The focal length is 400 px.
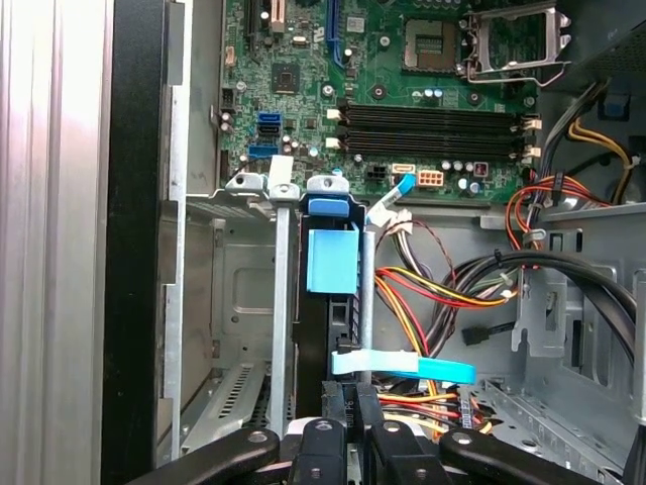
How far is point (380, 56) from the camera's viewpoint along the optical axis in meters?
0.308

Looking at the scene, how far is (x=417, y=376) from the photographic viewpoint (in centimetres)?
15.8

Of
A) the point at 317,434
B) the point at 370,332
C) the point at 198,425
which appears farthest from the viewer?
the point at 198,425

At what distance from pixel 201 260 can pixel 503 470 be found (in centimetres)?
23.3

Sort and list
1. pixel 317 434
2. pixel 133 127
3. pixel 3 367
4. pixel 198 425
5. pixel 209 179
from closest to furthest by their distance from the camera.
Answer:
pixel 317 434
pixel 133 127
pixel 198 425
pixel 209 179
pixel 3 367

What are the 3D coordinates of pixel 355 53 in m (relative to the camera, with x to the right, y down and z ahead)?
(0.025, -0.151, 0.307)

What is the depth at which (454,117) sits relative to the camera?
1.002 ft

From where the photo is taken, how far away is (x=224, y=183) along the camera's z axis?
30.7cm

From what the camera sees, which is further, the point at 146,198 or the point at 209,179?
the point at 209,179

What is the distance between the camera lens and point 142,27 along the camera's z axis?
14.5 cm

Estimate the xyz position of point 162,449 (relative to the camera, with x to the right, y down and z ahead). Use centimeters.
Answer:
(-6.2, 7.7, 15.2)

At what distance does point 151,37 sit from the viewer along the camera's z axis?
0.145m

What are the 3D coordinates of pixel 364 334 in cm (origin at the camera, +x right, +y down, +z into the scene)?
(1.8, 3.8, 17.5)

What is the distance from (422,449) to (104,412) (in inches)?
4.53

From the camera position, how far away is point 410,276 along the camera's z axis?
0.928 feet

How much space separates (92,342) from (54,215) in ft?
0.349

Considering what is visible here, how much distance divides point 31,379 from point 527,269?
389 millimetres

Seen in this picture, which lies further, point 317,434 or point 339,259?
point 339,259

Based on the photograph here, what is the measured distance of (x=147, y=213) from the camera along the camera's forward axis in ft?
0.481

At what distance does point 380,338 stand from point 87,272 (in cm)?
24.3

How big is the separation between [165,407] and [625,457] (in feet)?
0.789

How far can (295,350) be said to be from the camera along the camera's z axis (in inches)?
6.71

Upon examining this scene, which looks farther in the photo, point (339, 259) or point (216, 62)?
point (216, 62)
